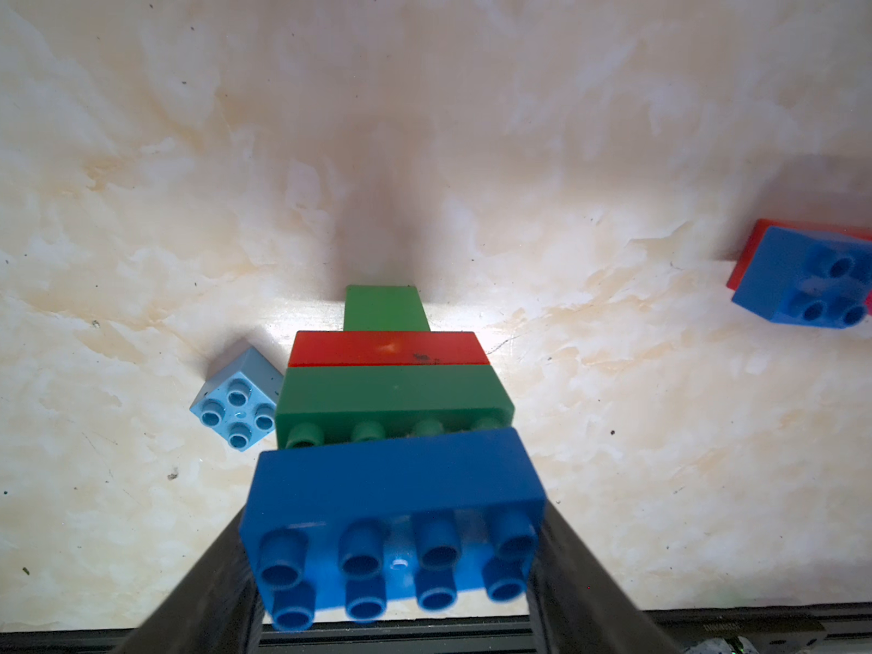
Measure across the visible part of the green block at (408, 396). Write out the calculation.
True size ≈ 6.3 cm
Edge pixels: (276, 409), (503, 388)
Apparent size = sqrt((503 - 276)^2 + (409 - 388)^2) = 228 px
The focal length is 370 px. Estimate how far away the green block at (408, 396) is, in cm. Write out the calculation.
Depth = focal length * true size / apparent size = 370 * 6.3 / 228 = 10.2 cm
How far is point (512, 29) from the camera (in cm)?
12.8
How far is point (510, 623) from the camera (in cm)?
6.4
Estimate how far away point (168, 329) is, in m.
0.165
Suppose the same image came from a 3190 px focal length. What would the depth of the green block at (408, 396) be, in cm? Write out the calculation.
Depth = focal length * true size / apparent size = 3190 * 6.3 / 228 = 88.1 cm
